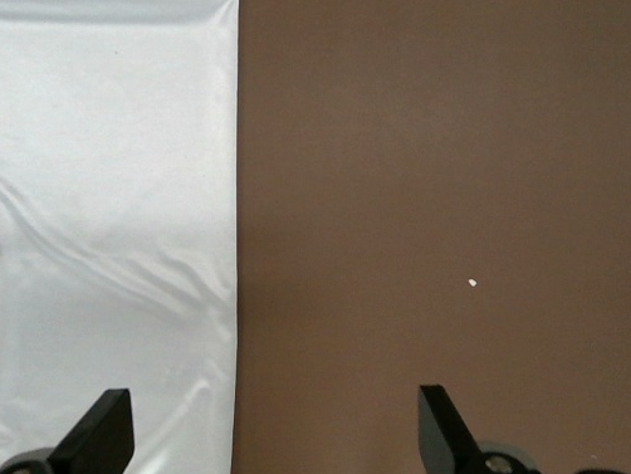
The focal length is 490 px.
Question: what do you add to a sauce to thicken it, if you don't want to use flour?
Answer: a cornstarch slurry

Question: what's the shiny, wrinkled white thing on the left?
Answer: a piece of satiny cloth

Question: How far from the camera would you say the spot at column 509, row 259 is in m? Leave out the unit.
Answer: 0.619

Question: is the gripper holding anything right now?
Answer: No, the gripper is open and empty.

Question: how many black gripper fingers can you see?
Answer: two

